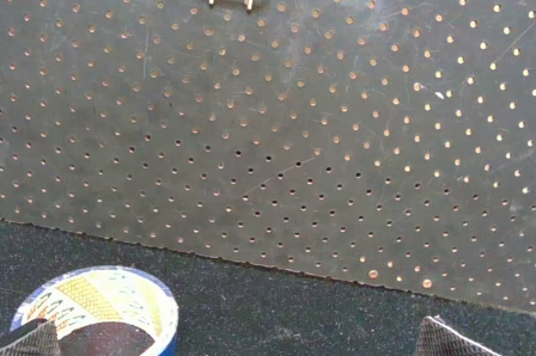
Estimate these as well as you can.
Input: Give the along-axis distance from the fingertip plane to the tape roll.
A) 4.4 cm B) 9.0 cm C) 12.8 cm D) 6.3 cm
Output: C
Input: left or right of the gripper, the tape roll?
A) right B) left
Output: B
